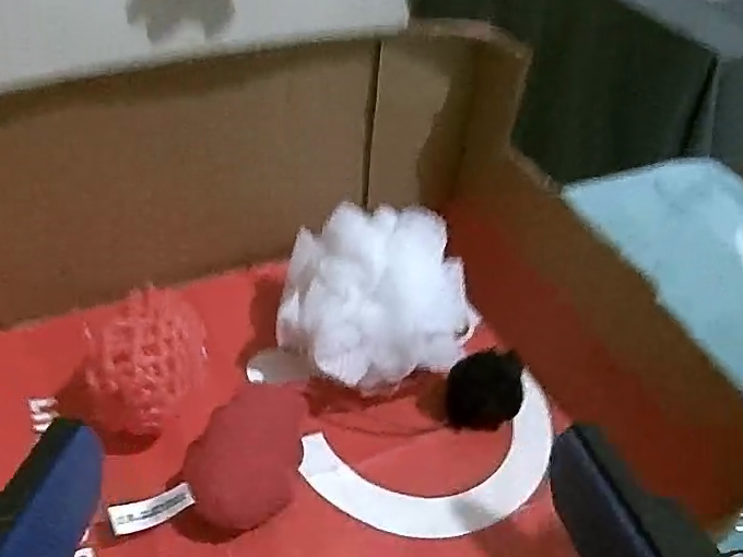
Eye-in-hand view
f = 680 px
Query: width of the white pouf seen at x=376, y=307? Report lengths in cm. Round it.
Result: Roughly 9 cm.
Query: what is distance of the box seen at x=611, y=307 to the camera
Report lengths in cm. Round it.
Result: 32 cm.
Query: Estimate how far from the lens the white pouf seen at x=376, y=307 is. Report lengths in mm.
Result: Its depth is about 304 mm.
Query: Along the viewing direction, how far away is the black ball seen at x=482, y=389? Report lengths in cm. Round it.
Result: The depth is 30 cm.
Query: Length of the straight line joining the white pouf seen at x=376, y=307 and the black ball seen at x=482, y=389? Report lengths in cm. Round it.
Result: 6 cm or so.
